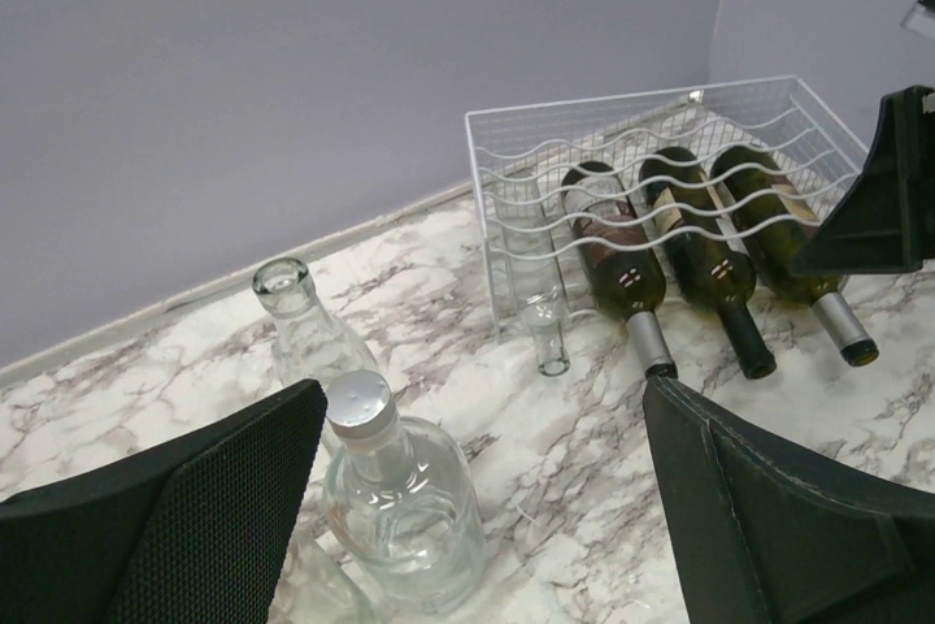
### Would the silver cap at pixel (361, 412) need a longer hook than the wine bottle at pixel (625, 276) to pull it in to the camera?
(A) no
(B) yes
(A)

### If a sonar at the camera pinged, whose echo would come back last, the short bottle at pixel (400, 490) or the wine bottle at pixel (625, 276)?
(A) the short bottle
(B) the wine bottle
(B)

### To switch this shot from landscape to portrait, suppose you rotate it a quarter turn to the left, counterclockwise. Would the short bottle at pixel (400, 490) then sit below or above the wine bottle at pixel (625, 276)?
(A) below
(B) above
(A)

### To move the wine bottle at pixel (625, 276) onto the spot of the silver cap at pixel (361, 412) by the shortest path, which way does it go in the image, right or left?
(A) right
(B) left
(B)

